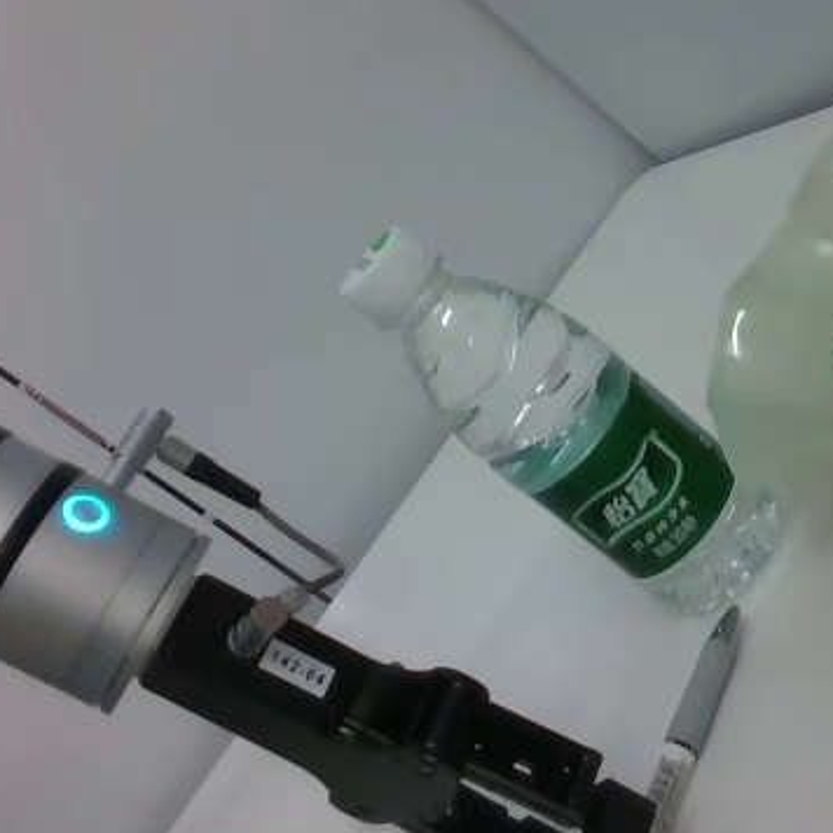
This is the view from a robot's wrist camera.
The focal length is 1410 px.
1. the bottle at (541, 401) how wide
Probably around 0.057 m.
